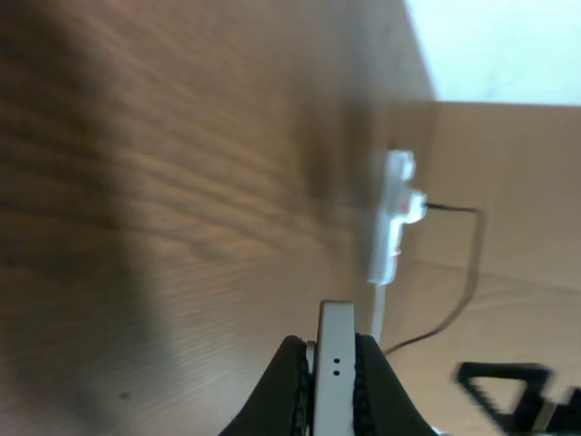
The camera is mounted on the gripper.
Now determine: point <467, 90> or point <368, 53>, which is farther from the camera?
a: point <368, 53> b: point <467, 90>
b
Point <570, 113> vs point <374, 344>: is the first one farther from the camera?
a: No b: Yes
b
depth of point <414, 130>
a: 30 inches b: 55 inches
a
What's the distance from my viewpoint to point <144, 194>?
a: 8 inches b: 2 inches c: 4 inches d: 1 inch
a
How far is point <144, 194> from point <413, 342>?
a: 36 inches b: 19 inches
a
